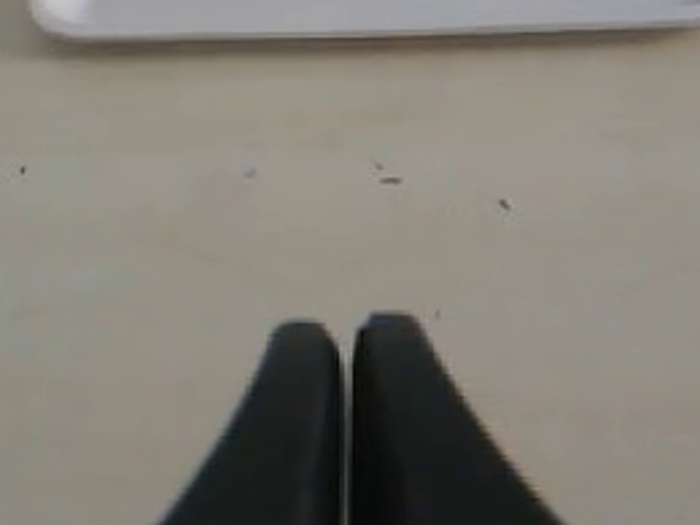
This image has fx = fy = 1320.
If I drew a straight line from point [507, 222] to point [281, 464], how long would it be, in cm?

27.7

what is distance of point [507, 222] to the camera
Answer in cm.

36.4

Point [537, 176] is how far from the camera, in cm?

37.4

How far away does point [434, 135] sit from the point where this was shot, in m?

0.393

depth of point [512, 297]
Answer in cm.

34.6

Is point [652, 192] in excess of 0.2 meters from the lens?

Yep

